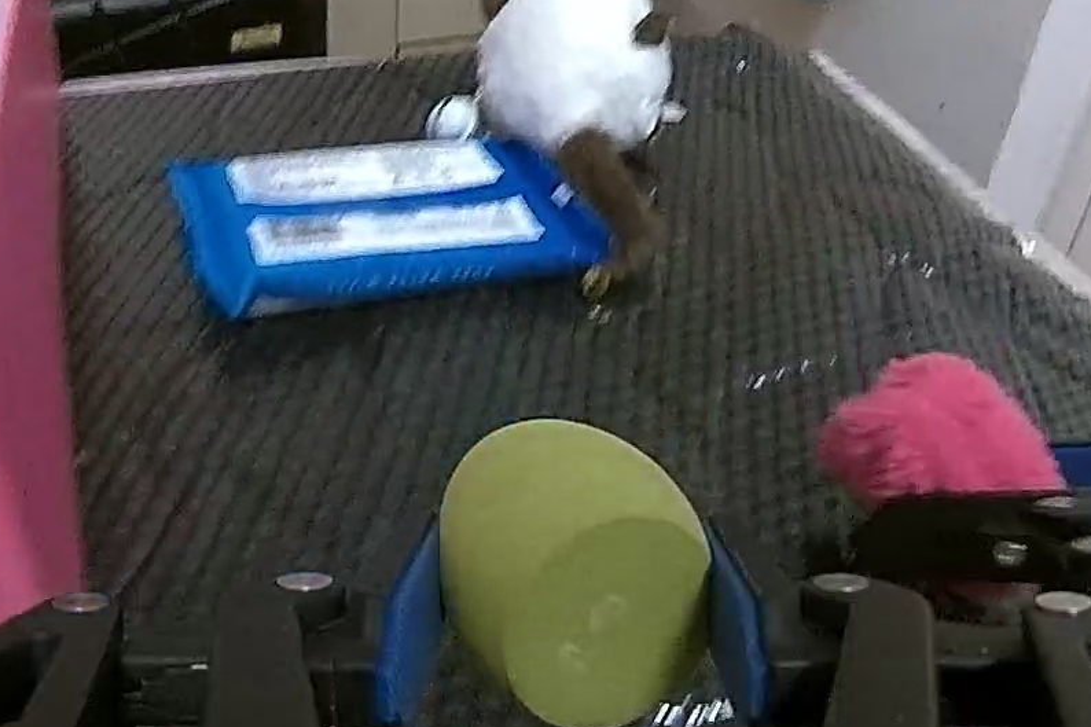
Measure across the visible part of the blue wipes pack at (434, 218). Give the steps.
True size ≈ 13.2 cm
Endpoints: (185, 242), (585, 204)
Size in pixels = √((585 - 185)² + (242 - 204)²) = 402 px
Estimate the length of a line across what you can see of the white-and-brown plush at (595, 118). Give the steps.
True size ≈ 6.5 cm
Endpoints: (484, 118), (660, 118)
Size in pixels = 660 - 484 = 176 px
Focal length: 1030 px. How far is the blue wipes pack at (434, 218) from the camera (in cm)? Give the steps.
Distance = focal length · true size / size in pixels = 1030 · 13.2 / 402 = 33.8 cm
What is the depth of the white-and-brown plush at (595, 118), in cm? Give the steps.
Distance = focal length · true size / size in pixels = 1030 · 6.5 / 176 = 38.0 cm
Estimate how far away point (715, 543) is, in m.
0.132
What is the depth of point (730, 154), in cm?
41.5
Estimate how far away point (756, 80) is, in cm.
47.7
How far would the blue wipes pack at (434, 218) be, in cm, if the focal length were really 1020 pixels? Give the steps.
Distance = focal length · true size / size in pixels = 1020 · 13.2 / 402 = 33.5 cm
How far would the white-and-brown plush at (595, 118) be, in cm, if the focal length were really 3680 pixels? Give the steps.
Distance = focal length · true size / size in pixels = 3680 · 6.5 / 176 = 135.9 cm
